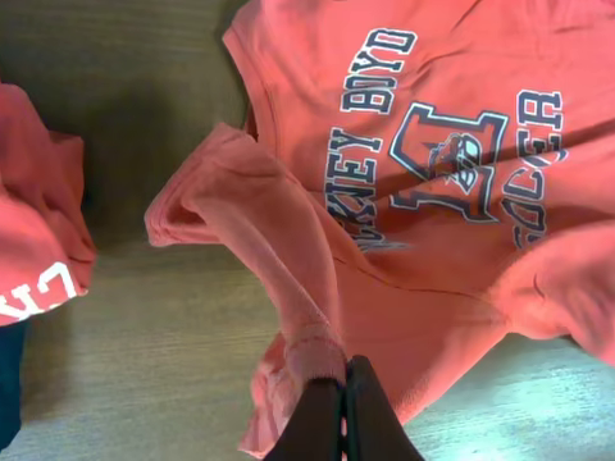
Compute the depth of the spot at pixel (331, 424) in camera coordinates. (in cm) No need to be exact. 6
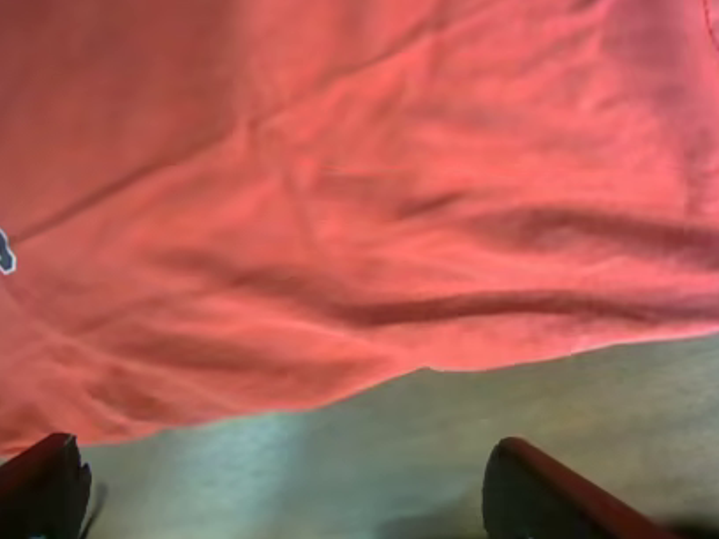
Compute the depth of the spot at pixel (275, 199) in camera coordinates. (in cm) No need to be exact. 23
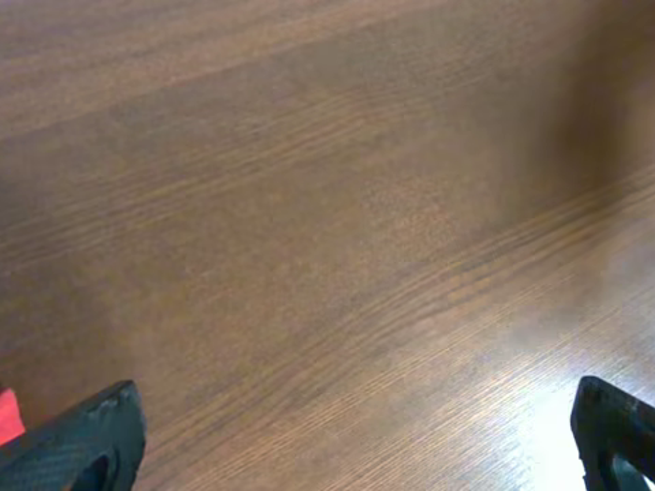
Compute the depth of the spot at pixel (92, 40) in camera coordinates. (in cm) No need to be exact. 38
